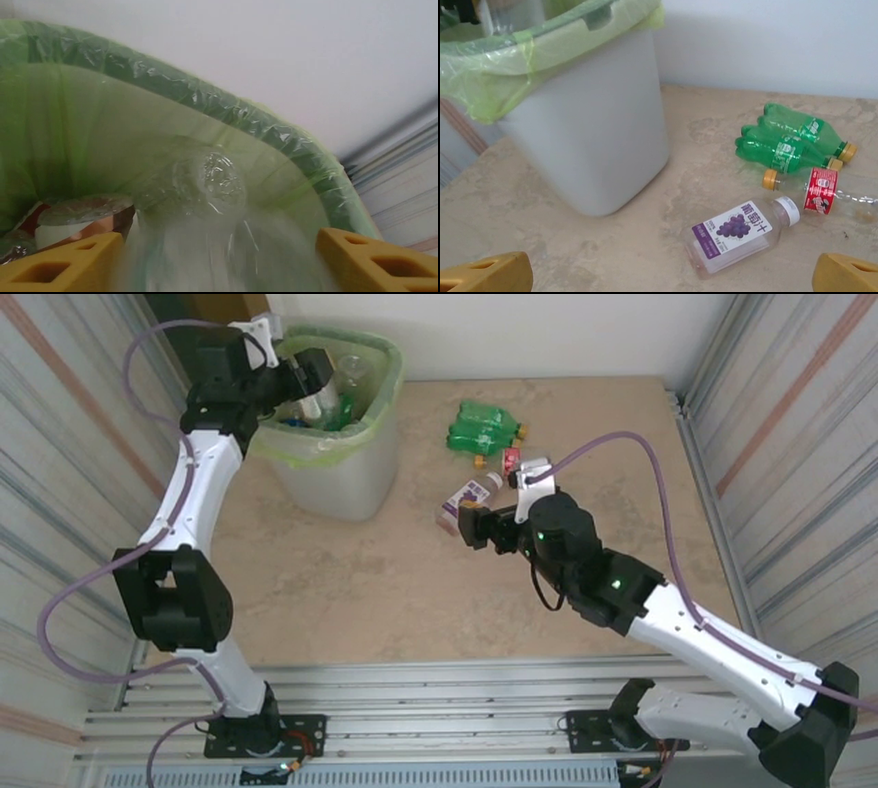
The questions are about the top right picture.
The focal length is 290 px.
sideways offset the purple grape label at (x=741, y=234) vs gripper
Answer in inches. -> Roughly 3.4 in to the right.
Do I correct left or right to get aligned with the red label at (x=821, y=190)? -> Right, as far as I can tell.
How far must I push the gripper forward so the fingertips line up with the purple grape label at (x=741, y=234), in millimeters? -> 217 mm along the approach axis.
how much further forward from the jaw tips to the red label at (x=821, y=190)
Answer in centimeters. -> 24.9 cm forward.
